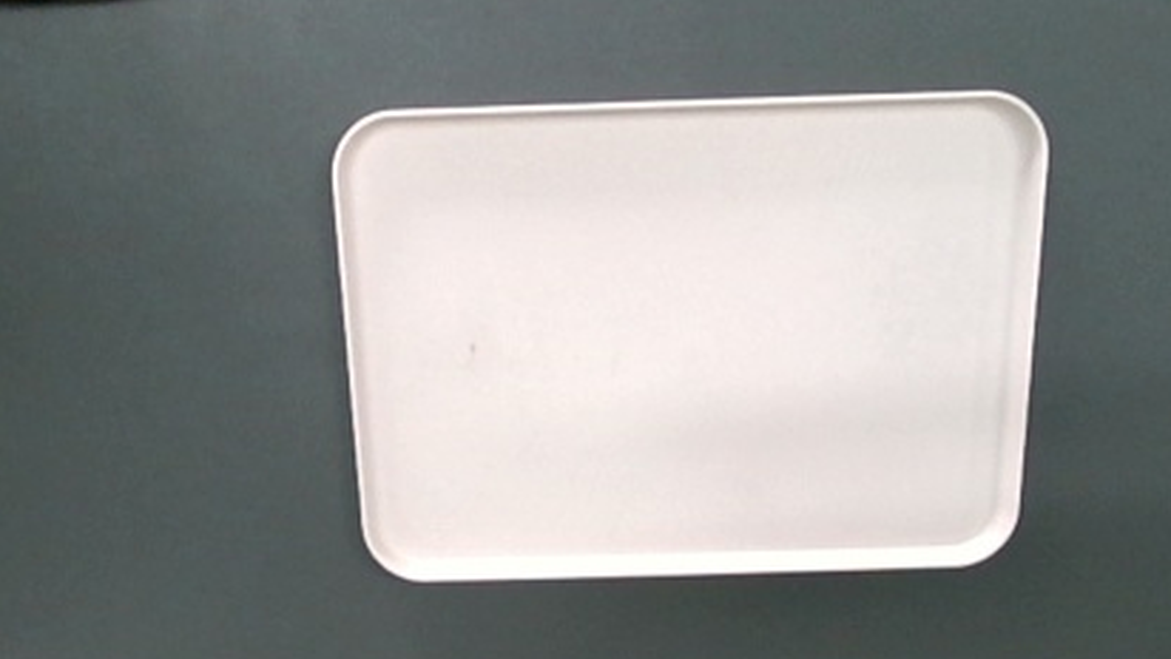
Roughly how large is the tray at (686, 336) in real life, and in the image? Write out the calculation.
Actual size ≈ 35.9 cm
Opposite edges: (349, 347), (1034, 328)
Size in pixels = √((1034 - 349)² + (347 - 328)²) = 685 px
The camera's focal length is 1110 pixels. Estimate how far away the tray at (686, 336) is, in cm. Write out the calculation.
Distance = focal length · actual size / size in pixels = 1110 · 35.9 / 685 = 58.2 cm
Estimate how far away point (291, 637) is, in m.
0.63
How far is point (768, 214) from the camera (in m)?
0.56
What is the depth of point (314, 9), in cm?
53.4
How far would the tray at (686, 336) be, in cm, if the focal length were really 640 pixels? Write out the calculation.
Distance = focal length · actual size / size in pixels = 640 · 35.9 / 685 = 33.5 cm
